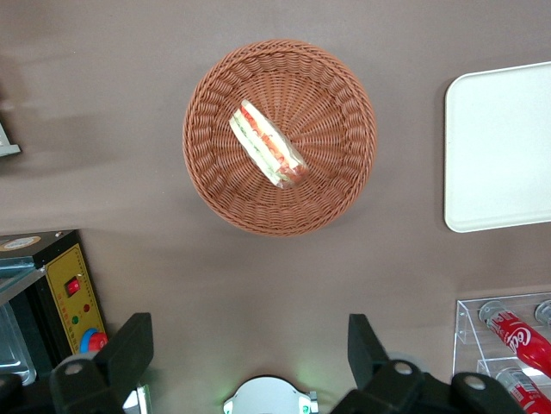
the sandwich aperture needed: 54 mm
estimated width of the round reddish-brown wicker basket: 289 mm
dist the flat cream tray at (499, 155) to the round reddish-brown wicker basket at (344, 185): 271 mm
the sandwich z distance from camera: 463 mm
